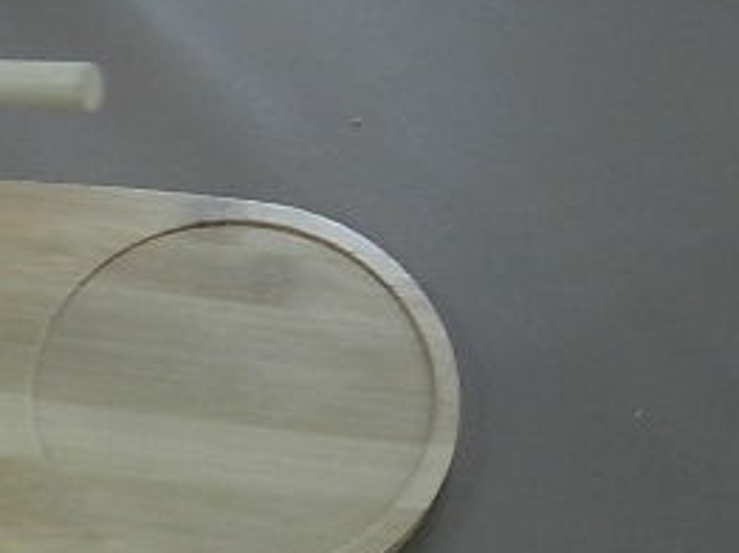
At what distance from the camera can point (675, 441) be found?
40.9 cm

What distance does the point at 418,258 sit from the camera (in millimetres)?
436

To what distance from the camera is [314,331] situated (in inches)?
15.99

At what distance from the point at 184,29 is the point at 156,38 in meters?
0.011

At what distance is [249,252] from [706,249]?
155mm

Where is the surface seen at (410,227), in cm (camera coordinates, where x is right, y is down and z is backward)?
(1.3, -1.6, -44.3)

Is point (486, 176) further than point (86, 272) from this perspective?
Yes

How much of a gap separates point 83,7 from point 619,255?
21.1cm

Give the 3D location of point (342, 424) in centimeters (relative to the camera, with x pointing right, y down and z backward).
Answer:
(-0.8, 4.4, -38.9)

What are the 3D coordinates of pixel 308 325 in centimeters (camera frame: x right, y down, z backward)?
(-1.9, 1.5, -40.7)

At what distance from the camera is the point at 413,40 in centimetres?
49.1

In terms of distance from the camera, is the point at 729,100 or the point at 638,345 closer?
the point at 638,345

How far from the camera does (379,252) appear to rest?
1.389 feet

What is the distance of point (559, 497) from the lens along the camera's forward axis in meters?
0.392

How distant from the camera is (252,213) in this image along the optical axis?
428mm

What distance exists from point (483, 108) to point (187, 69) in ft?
0.348

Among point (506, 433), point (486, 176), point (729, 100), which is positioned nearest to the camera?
point (506, 433)

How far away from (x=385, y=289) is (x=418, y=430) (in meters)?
0.051

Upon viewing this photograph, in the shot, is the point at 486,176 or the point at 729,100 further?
the point at 729,100

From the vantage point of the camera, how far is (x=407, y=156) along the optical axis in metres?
0.460

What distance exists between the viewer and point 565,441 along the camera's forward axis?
1.324ft

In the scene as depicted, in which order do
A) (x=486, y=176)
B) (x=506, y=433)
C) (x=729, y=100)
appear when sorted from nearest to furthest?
1. (x=506, y=433)
2. (x=486, y=176)
3. (x=729, y=100)

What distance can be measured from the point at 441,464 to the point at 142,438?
0.088 meters
